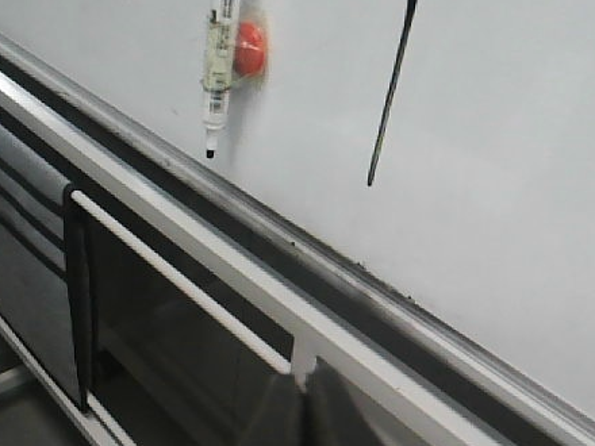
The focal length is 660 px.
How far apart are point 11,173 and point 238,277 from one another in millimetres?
374

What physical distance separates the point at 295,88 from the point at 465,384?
0.177 m

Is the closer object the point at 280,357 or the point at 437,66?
the point at 437,66

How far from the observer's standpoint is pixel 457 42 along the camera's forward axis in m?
0.274

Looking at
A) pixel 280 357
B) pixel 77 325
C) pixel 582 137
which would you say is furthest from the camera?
pixel 77 325

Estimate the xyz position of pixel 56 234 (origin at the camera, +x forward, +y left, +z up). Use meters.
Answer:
(0.655, 0.236, -0.011)

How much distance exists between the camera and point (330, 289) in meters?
0.380

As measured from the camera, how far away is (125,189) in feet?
1.705

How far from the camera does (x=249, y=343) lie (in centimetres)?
46.2

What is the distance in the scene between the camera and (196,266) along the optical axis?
495 millimetres

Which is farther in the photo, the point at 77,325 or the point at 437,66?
the point at 77,325

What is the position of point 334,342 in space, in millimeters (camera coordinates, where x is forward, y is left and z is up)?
(382, -22, -70)

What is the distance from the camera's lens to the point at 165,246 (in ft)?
1.722

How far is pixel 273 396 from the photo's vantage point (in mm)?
99

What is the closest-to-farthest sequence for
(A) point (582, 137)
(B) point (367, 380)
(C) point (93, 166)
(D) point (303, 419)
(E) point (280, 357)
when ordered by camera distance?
(D) point (303, 419), (A) point (582, 137), (B) point (367, 380), (E) point (280, 357), (C) point (93, 166)

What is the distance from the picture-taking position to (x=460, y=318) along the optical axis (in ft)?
1.040

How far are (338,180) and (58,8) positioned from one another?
0.997 feet

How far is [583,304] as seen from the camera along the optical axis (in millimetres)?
271

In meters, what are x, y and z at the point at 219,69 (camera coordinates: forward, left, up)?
(0.358, 0.042, 0.082)

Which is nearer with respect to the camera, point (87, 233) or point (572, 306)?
point (572, 306)

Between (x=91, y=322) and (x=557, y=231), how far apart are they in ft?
1.811

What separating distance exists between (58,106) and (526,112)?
44.3cm
